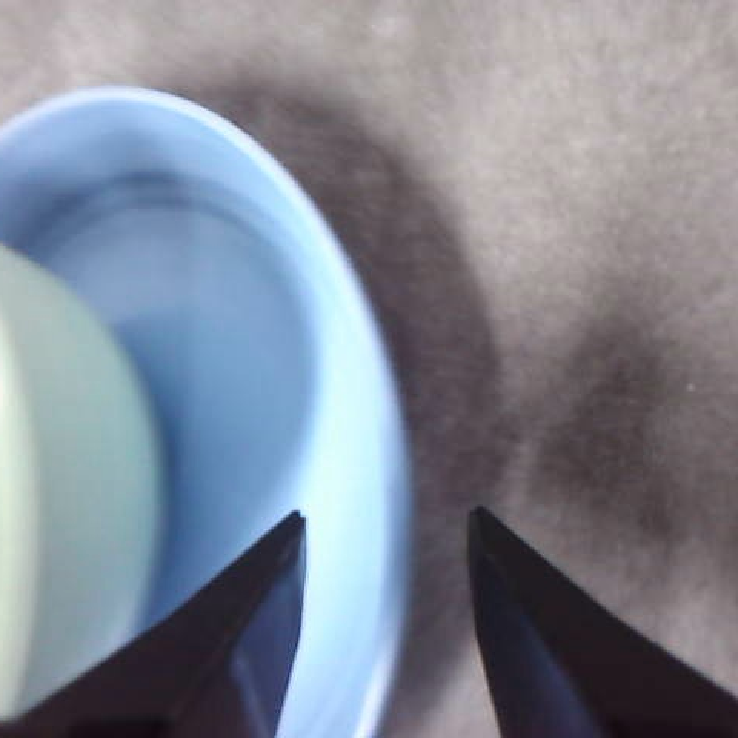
Ignoring left-right and up-down, how far ahead of the fingers along the approach axis is the blue plate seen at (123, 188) in metres? Just the number.
0.093
If you want to line up with the bowl seen at (22, 468), is it a left or a right move?
left
What left-right and up-down translation of the end effector aligns it with the blue plate, leaving depth alone in metres?
left: 0.073; up: 0.049
